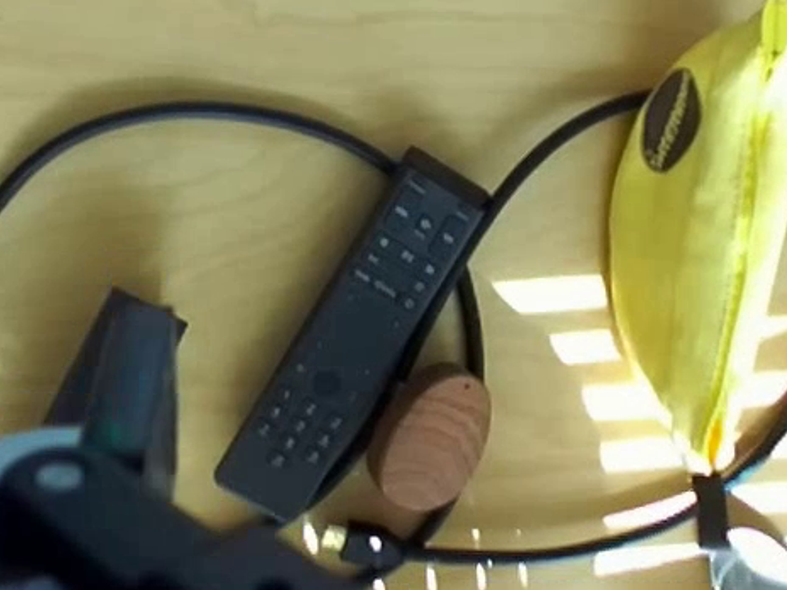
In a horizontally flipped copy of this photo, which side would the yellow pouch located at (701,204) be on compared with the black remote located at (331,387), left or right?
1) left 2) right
1
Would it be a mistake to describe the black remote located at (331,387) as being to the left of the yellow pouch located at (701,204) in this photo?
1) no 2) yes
1
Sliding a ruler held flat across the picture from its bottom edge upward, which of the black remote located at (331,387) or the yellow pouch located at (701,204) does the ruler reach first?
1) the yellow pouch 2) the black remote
2
